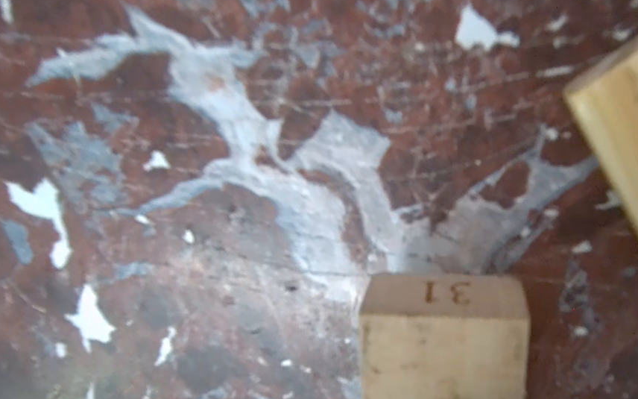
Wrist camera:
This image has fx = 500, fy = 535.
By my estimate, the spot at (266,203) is 0.10 metres from the camera.
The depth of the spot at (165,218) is 0.10 metres.
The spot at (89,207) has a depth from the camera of 0.11 metres.
